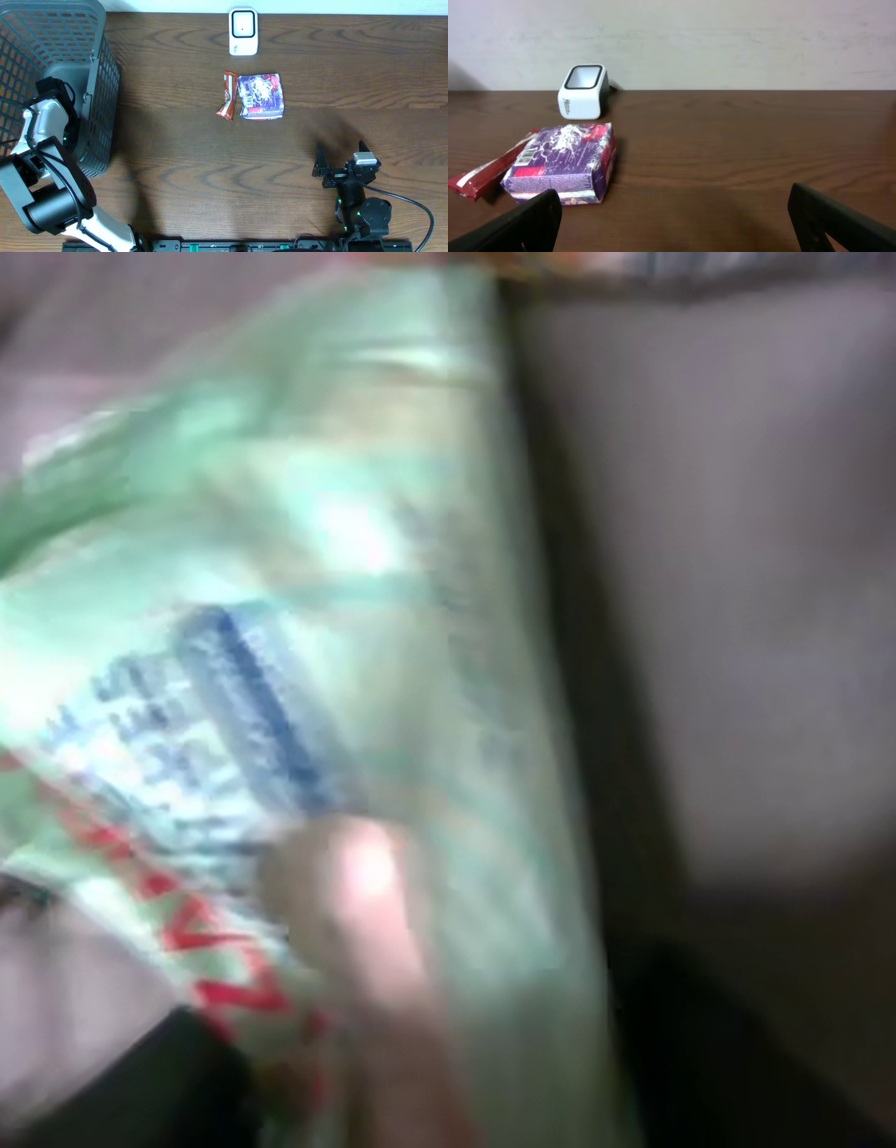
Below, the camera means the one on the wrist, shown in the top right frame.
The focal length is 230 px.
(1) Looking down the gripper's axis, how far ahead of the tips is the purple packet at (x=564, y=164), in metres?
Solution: Roughly 0.159 m.
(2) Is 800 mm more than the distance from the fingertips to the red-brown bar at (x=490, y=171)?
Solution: Yes.
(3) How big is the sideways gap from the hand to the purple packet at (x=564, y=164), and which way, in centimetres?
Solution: About 13.1 cm to the left, I think.
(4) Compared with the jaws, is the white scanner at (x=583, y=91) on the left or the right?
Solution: Should be left.
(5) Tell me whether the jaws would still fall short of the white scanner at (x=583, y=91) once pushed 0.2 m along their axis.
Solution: Yes.
